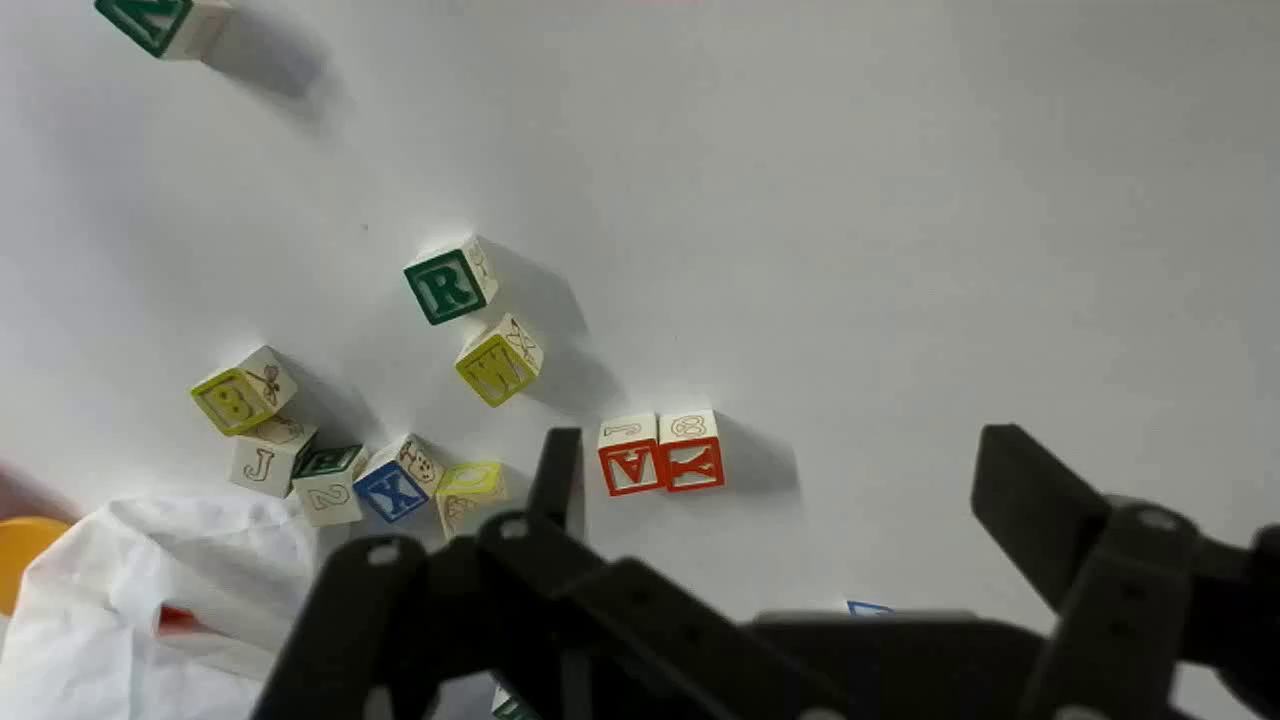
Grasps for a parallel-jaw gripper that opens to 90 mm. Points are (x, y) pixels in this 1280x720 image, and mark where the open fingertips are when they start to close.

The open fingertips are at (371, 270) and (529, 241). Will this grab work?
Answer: Yes

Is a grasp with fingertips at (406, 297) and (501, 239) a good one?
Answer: Yes

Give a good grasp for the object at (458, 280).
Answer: [[409, 291], [505, 254]]

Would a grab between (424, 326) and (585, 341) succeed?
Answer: No

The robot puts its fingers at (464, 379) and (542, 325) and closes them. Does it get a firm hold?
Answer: Yes

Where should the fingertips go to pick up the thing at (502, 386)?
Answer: [[452, 387], [556, 318]]

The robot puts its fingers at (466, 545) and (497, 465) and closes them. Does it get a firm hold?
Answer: No

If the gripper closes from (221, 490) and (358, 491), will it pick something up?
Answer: No

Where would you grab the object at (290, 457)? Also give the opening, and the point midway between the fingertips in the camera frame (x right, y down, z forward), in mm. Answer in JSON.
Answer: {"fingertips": [[196, 371], [341, 425]], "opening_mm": 76, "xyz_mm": [-198, 18, 388]}

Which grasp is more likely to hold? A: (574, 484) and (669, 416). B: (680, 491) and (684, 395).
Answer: B

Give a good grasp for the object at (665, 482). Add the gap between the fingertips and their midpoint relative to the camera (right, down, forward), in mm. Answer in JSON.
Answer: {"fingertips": [[657, 387], [661, 503]], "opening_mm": 74, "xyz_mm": [8, 46, 404]}

